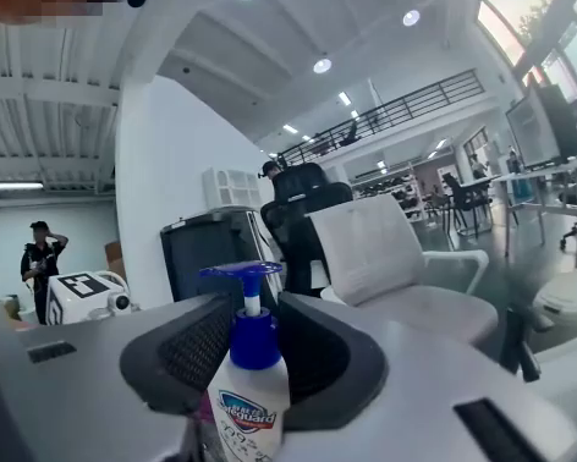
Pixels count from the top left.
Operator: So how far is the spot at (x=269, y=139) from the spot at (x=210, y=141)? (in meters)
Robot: It comes to 4.371 meters.
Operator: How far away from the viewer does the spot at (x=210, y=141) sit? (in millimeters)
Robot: 2606 millimeters, roughly.
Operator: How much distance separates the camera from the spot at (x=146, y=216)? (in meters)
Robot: Around 1.005 meters.
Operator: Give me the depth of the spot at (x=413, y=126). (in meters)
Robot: Roughly 4.245 meters.
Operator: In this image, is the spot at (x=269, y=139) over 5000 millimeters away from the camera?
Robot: Yes
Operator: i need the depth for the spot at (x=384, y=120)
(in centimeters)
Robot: Approximately 478.8 centimeters.
